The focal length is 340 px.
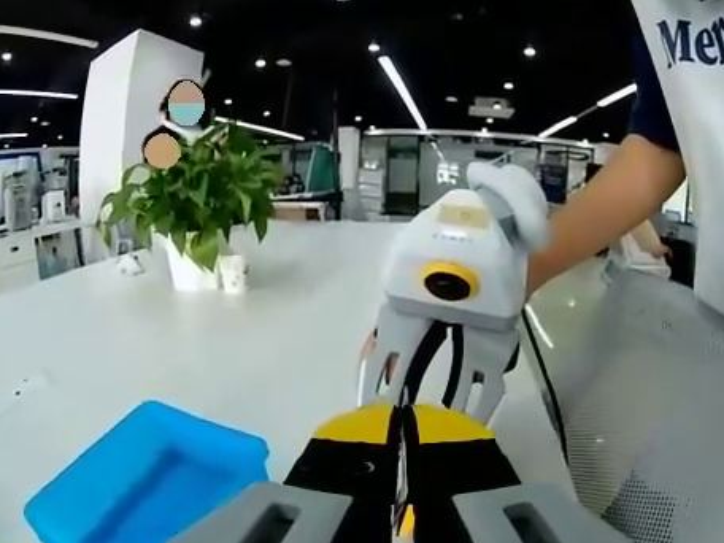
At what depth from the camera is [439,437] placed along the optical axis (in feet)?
0.280

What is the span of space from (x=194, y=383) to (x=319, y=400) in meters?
0.153

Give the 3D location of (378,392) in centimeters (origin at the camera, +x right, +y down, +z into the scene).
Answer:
(0.8, 7.0, 18.3)

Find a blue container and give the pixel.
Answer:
(148, 492)

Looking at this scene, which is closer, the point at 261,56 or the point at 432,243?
the point at 432,243

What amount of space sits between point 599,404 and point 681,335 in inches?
3.93

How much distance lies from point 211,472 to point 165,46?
389.4cm

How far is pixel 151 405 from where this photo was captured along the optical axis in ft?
0.737

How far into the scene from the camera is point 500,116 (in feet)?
15.285

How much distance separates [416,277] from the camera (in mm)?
164

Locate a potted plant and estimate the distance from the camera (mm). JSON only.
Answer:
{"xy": [196, 197], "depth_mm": 509}

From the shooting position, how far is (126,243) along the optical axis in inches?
96.80

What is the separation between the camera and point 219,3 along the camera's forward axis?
7.487ft

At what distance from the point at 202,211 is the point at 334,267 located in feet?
1.313

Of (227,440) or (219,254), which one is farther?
(219,254)

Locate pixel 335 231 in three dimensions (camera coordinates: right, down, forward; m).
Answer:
(-0.123, -0.186, 1.544)

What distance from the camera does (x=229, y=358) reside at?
0.410m

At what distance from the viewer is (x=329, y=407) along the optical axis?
32.4 cm

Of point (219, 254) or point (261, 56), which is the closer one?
point (219, 254)
